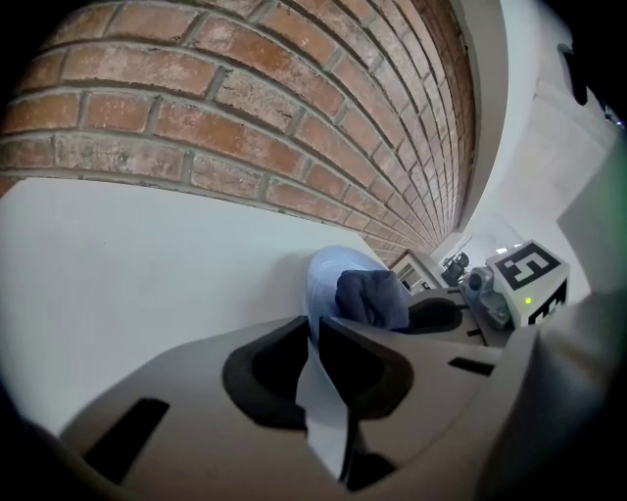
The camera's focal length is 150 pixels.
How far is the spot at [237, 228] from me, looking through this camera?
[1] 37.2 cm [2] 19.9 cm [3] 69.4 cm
2
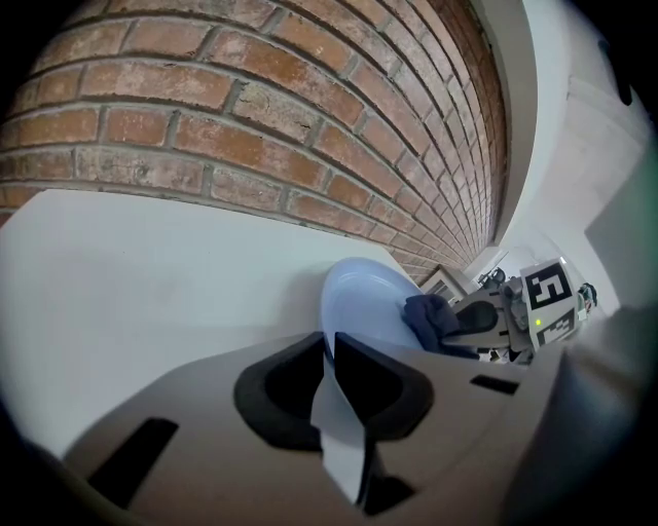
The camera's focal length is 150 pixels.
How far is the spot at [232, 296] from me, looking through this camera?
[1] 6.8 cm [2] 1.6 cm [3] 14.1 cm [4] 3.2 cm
3
